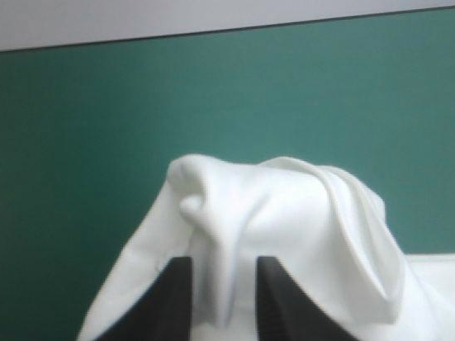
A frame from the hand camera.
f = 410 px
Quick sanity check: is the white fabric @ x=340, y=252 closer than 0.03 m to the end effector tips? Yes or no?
no

